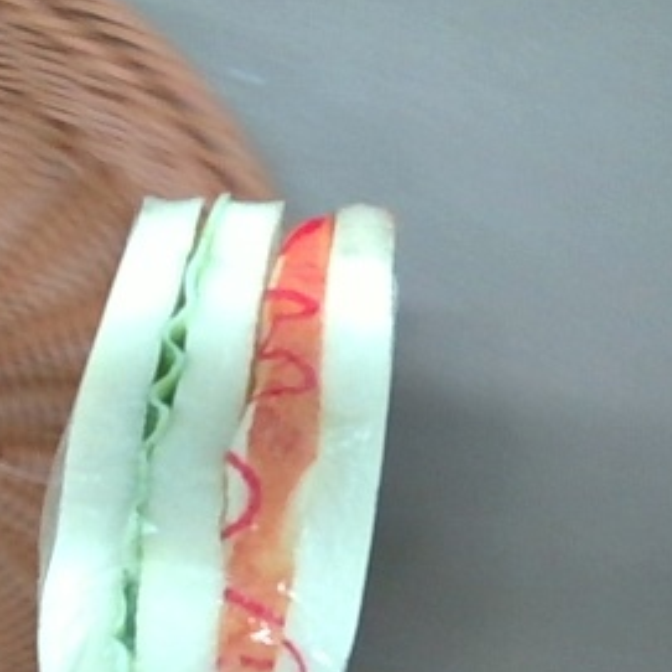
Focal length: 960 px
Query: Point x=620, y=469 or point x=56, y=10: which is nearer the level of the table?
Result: point x=620, y=469
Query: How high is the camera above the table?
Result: approx. 31.3cm
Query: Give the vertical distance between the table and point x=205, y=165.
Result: approx. 5.7cm
